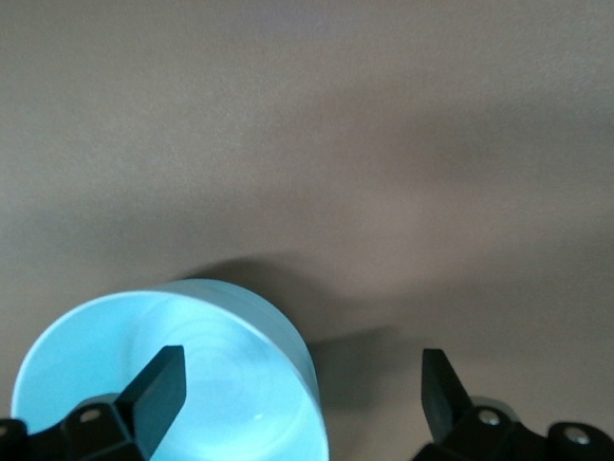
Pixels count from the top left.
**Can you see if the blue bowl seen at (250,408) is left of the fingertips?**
yep

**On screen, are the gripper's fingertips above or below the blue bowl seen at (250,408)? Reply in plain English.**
In the picture, the gripper's fingertips are above the blue bowl seen at (250,408).

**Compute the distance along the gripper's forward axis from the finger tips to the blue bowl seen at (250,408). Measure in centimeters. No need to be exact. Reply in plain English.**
2 centimeters ahead.

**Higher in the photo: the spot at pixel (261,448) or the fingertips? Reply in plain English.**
The fingertips are higher in the photo.

